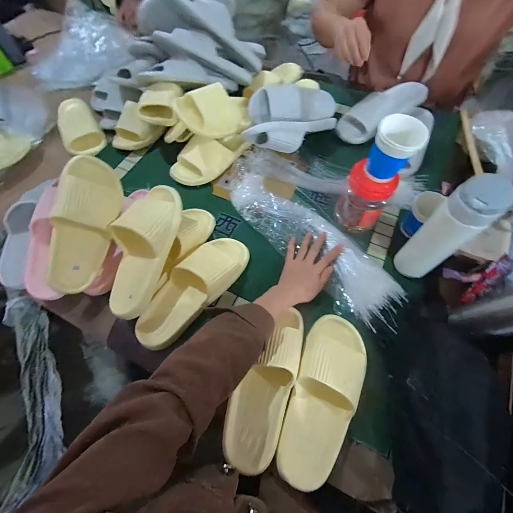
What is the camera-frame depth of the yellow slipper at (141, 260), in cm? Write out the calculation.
Edge pixels: (162, 185), (115, 316)
True size across the view: about 25.6 cm
Size in pixels = sqrt((162 - 115)^2 + (316 - 185)^2) = 139 px
Focal length: about 260 px
Depth = focal length * true size / size in pixels = 260 * 25.6 / 139 = 47.9 cm
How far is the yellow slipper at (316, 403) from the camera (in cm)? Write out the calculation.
Edge pixels: (345, 319), (299, 490)
True size across the view: about 27.6 cm
Size in pixels = sqrt((345 - 299)^2 + (490 - 319)^2) = 177 px
Depth = focal length * true size / size in pixels = 260 * 27.6 / 177 = 40.5 cm
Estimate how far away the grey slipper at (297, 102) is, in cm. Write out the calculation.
Edge pixels: (248, 106), (334, 101)
True size across the view: about 22.9 cm
Size in pixels = sqrt((334 - 248)^2 + (106 - 101)^2) = 86 px
Depth = focal length * true size / size in pixels = 260 * 22.9 / 86 = 69.2 cm
